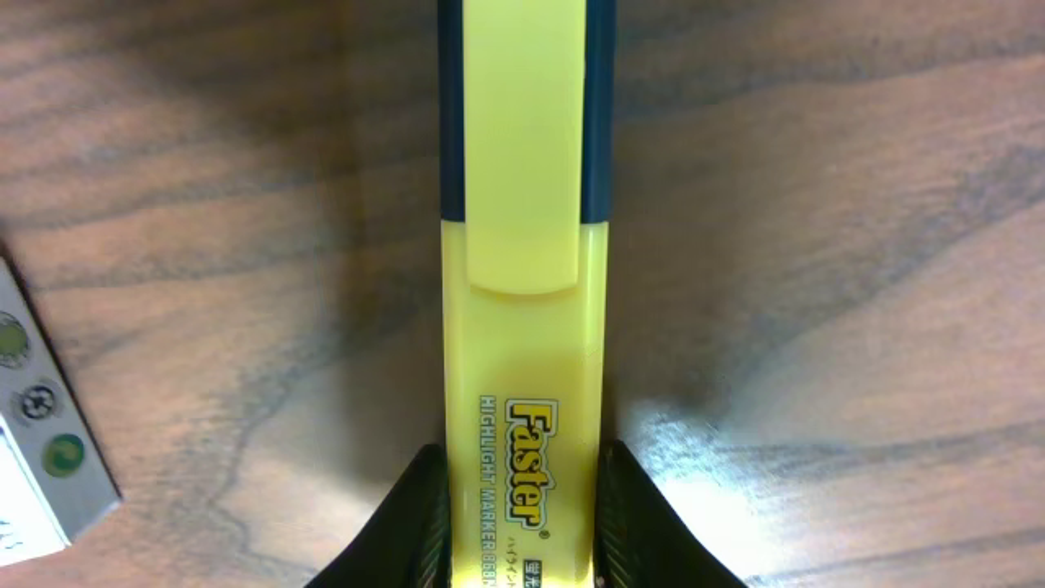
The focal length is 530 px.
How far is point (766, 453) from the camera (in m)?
0.096
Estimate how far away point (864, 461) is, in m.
0.095
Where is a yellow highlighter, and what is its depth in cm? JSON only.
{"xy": [528, 49], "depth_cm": 6.6}
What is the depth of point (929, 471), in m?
0.095
